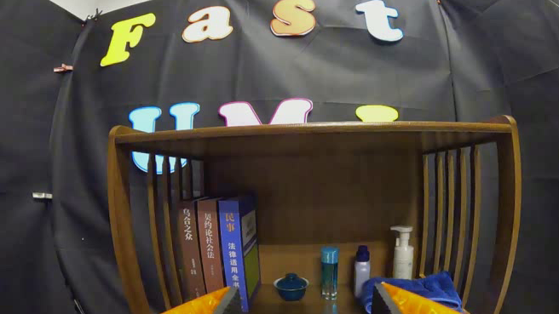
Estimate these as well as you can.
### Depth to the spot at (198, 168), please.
67.5 cm.

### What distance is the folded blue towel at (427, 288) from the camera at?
39.0 cm.

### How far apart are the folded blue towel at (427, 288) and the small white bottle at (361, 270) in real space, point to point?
14.8 cm.

